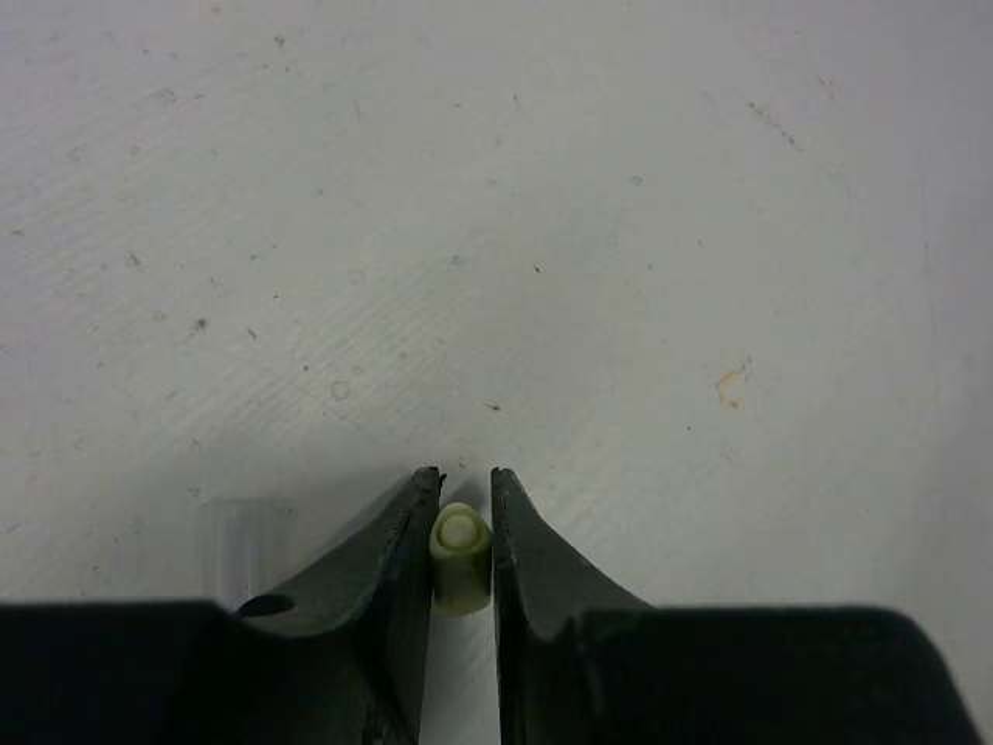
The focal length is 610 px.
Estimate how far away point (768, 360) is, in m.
0.203
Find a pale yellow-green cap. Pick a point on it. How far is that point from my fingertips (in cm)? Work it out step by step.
Where the fingertips would meet: at (472, 477), depth ≈ 14.8 cm
Pale yellow-green cap: at (461, 559), depth ≈ 11.5 cm
Ahead = object depth - fingertip depth = 11.5 - 14.8 = -3.3 cm
Right of the fingertips ≈ 0.0 cm
Down from the fingertips ≈ 1.0 cm
Straight-line distance = √(ahead² + right² + down²) = √((-3.3)² + 0.0² + 1.0²) = 3.4 cm
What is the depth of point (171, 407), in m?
0.134
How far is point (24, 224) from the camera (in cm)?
12.9
